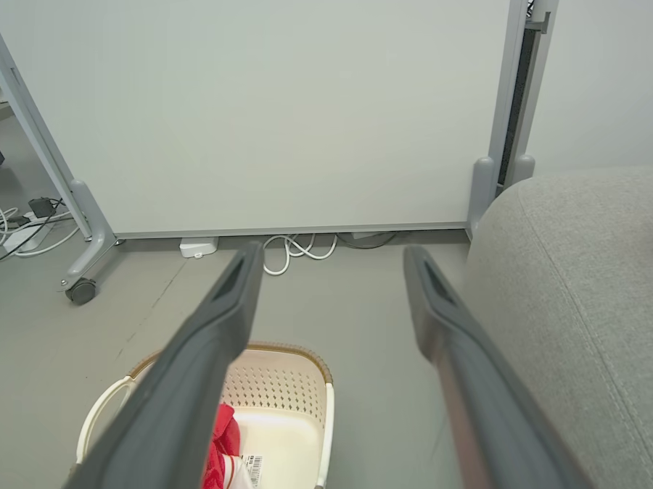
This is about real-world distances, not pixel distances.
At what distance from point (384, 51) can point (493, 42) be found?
190mm

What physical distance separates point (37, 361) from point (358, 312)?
26.55 inches

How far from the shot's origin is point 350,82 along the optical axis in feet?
2.17

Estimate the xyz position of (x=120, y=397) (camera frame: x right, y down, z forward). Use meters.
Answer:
(-0.276, 0.205, 0.477)

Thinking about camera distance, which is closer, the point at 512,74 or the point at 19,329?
the point at 512,74

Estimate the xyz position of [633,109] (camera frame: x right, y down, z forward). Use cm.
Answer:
(58.1, -25.7, 62.6)

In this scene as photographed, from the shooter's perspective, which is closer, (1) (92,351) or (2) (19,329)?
(1) (92,351)

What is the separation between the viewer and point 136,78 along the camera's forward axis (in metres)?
0.70

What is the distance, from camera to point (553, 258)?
1.079ft

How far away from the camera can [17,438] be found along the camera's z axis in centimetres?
60.3

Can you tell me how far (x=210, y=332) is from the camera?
0.08m

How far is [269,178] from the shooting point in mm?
809

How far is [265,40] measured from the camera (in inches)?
24.93

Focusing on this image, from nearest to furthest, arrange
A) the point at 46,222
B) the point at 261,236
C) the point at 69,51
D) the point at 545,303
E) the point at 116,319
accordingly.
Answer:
the point at 545,303
the point at 69,51
the point at 116,319
the point at 261,236
the point at 46,222

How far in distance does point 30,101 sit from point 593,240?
41.18 inches

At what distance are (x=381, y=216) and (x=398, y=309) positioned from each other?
0.743 feet

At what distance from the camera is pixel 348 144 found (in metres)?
0.74

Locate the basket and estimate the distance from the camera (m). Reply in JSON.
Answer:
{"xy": [281, 399], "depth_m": 0.566}
